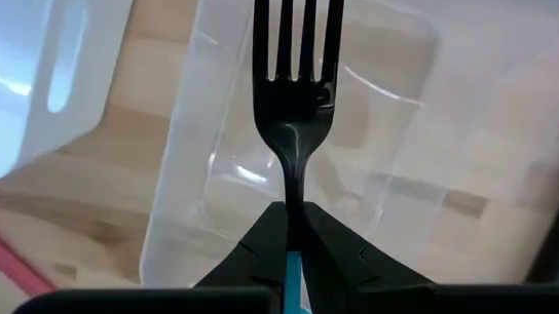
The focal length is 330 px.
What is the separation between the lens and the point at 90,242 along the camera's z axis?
24.6cm

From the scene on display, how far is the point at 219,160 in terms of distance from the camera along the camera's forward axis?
0.229 m

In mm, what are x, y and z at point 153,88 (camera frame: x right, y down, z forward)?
(-84, -46, 220)

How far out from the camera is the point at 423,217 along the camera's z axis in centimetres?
23.2

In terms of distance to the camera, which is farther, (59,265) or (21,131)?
(59,265)

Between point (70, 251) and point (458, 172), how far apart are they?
0.288 m

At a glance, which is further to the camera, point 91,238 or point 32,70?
point 91,238

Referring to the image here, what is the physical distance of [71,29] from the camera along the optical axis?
208mm

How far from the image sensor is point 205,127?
224mm

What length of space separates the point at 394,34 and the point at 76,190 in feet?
0.797

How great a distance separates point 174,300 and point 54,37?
24.0 cm

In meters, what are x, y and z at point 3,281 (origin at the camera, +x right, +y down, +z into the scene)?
(-0.222, 0.101, 0.256)

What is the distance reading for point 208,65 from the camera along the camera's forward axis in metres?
0.216

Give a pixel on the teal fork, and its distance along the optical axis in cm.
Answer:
(296,93), 10.0 cm

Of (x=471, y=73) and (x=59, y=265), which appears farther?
(x=59, y=265)

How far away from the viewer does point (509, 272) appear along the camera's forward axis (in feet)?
0.776

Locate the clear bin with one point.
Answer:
(248, 186)

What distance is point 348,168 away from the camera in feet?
0.744

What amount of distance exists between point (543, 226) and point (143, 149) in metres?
0.278
